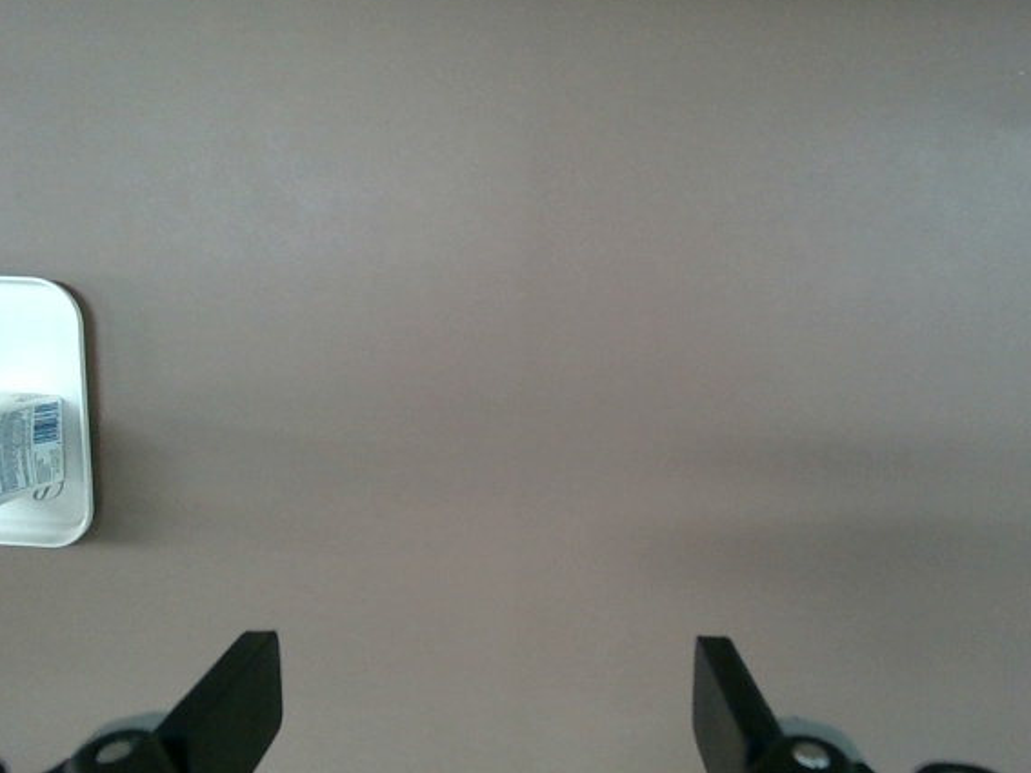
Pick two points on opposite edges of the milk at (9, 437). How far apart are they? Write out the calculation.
Real size: about 8.1 cm
Edge pixels: (9, 393), (9, 501)
Apparent size = 501 - 393 = 108 px
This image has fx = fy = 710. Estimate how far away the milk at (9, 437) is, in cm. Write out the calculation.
Distance from the camera = focal length * real size / apparent size = 710 * 8.1 / 108 = 53.2 cm
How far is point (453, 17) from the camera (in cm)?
51.1
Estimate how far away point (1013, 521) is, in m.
0.550
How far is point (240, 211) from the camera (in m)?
0.538
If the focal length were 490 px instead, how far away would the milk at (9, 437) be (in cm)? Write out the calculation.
Distance from the camera = focal length * real size / apparent size = 490 * 8.1 / 108 = 36.8 cm
